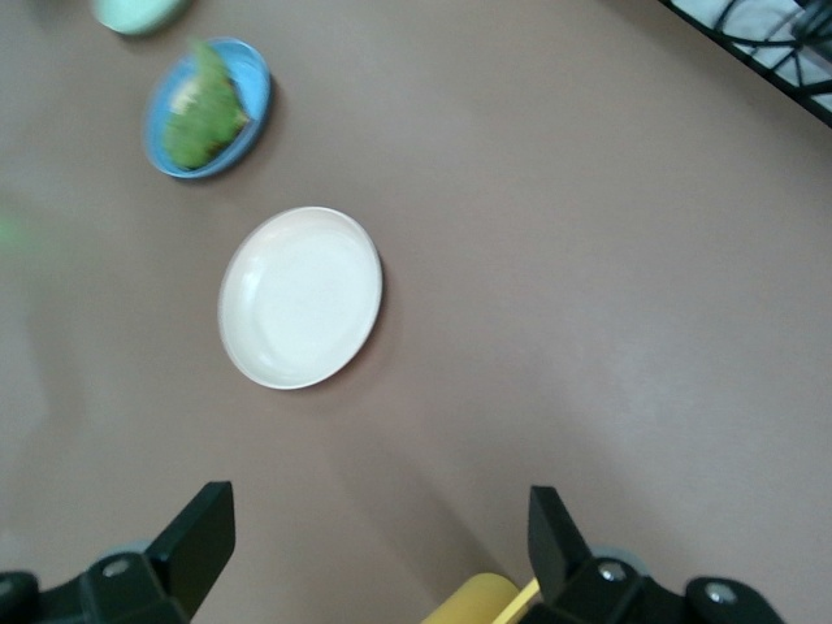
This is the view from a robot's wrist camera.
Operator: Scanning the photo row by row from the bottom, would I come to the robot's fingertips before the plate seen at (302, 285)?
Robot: yes
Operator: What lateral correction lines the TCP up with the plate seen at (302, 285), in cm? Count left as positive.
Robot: +11.3
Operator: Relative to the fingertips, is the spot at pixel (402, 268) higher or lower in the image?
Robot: higher
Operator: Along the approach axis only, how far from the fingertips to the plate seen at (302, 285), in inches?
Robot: 15.6
